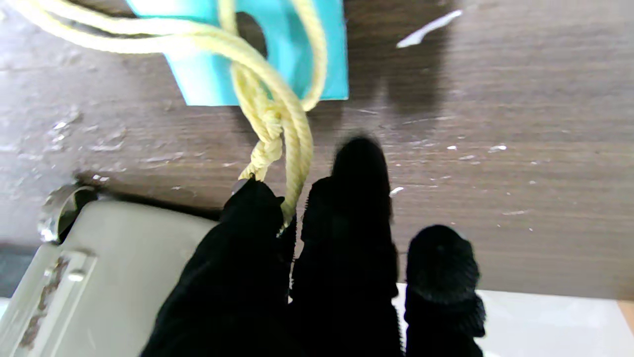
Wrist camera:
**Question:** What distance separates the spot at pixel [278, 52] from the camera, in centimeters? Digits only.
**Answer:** 10.2

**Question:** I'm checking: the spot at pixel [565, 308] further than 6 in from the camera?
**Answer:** yes

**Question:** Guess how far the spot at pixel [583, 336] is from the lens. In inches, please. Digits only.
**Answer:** 13.6

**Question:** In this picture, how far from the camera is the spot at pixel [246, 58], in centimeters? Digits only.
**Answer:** 9.5

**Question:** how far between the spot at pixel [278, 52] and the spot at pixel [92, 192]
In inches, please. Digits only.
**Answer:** 9.3

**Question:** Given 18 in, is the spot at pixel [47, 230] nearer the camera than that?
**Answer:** yes

